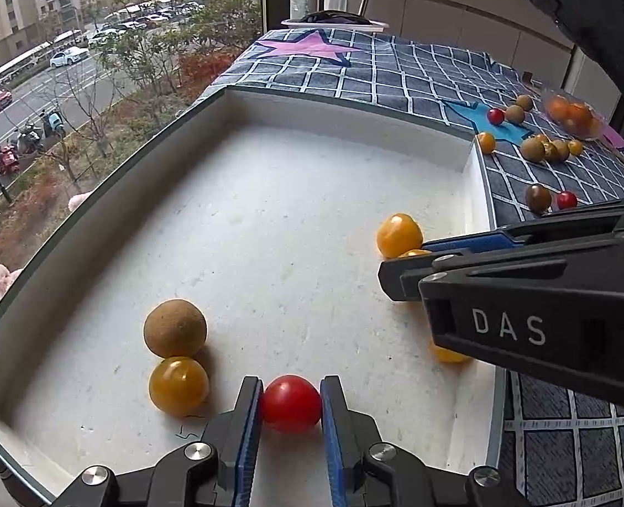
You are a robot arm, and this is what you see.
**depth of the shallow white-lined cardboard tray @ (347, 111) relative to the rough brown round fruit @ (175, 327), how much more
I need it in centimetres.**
13.2

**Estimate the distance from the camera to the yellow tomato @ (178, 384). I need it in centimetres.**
10.7

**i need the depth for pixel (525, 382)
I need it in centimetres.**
13.4

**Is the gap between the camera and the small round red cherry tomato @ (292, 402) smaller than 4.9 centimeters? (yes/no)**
No.

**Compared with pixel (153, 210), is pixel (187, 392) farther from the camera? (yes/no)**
No.

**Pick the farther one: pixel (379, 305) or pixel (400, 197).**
pixel (400, 197)

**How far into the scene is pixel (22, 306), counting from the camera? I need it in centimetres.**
11.6

